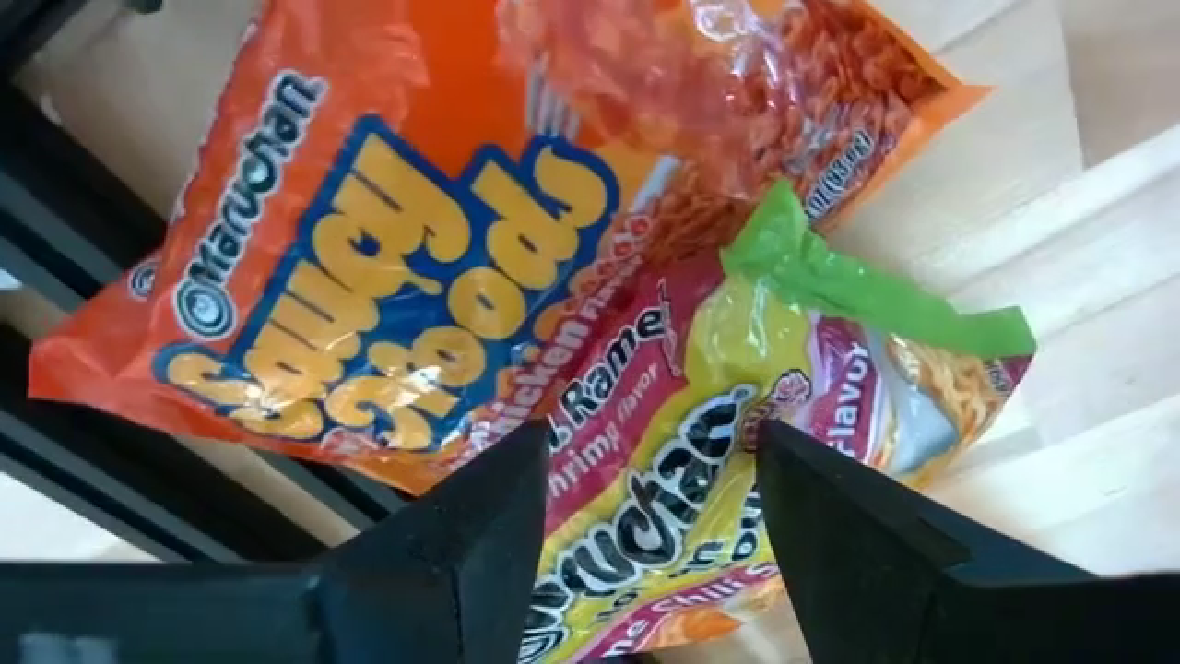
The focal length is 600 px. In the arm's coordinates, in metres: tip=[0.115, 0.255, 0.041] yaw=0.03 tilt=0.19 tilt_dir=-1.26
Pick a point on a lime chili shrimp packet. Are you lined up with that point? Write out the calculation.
Lime chili shrimp packet: at (764, 332)
Where the gripper would land: (650, 442)
Offset right in the image ~ 0.018 m
Offset up in the image ~ 0.023 m
Image right, in the arm's axes = (cos(yaw), sin(yaw)) = (cos(0.03), sin(0.03)) = (1.000, 0.030)
Image up, in the arm's axes = (-sin(yaw), cos(yaw)) = (-0.030, 1.000)
Move = offset right * image right + offset up * image up = 0.018 * (1.000, 0.030) + 0.023 * (-0.030, 1.000) = (0.017, 0.024) m
Target = tip + move = (0.115, 0.255) + (0.017, 0.024) = (0.132, 0.279) m
Length of the move = sqrt(0.017**2 + 0.024**2) = 0.029 m
Lined up (within 0.02 m)? 0.029 >= 0.02, so no
